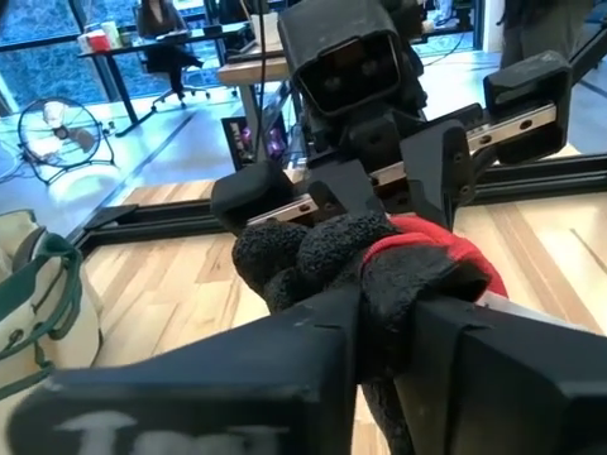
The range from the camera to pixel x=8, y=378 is twenty-eight centimetres.
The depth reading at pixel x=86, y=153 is three hundred forty centimetres.
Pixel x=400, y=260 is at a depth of ten centimetres.
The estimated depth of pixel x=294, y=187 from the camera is twenty-two centimetres.
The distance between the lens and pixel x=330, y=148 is twenty-one centimetres.
